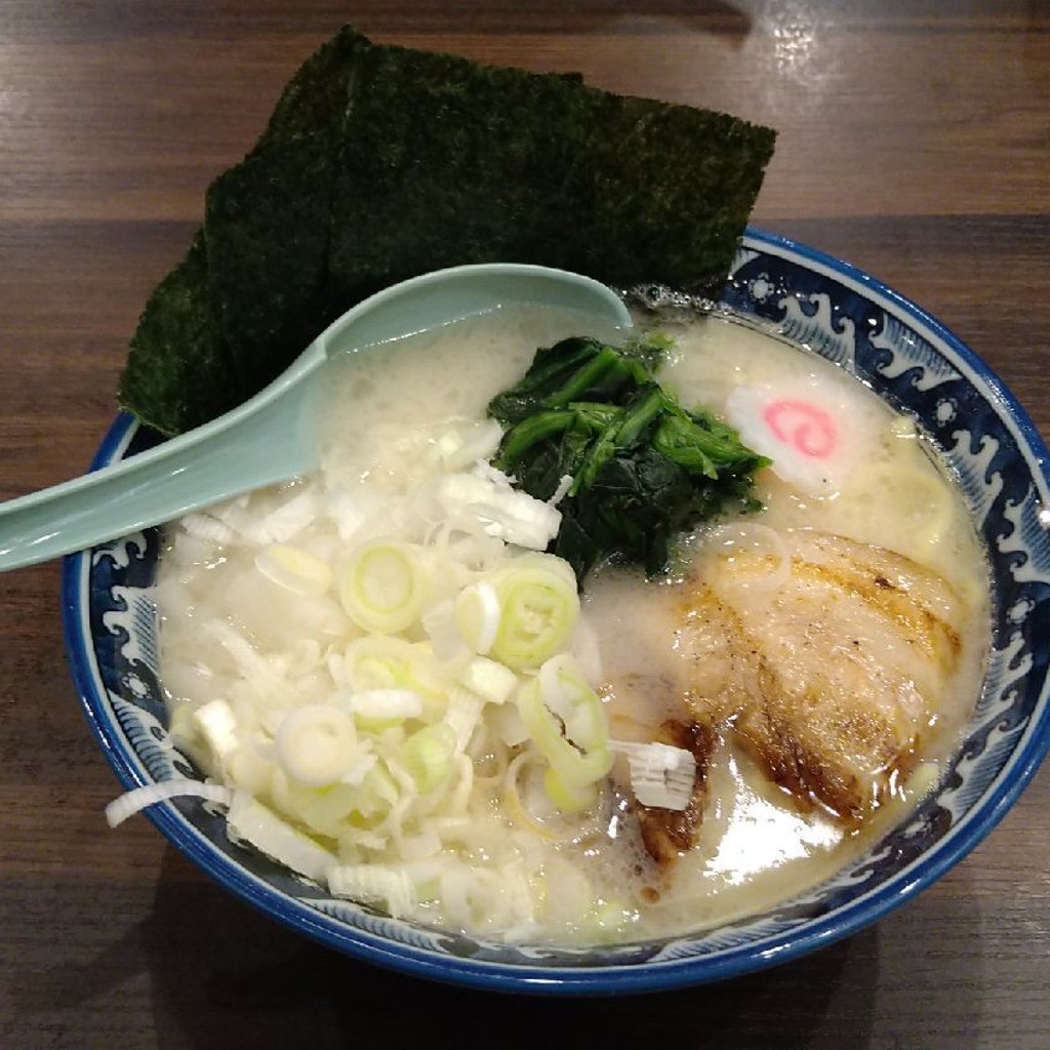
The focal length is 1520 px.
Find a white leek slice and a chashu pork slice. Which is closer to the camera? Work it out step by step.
White leek slice: pixel (163, 795), depth ≈ 29.3 cm
Chashu pork slice: pixel (822, 660), depth ≈ 33.1 cm
Depths: 29.3 < 33.1
Answer: white leek slice
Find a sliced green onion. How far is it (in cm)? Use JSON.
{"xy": [553, 726], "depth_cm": 31.2}
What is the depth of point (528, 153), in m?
0.373
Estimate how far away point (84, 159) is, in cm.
48.5
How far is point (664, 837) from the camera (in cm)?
31.4
